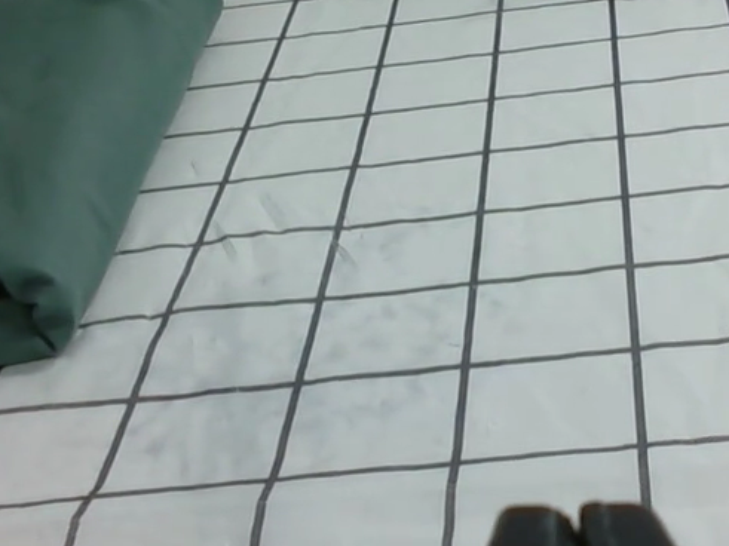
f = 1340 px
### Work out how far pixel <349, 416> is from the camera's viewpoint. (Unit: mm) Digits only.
380

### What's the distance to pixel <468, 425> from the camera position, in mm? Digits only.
364

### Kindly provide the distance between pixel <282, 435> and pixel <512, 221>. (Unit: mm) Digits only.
116

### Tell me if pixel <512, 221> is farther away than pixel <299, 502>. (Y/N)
Y.

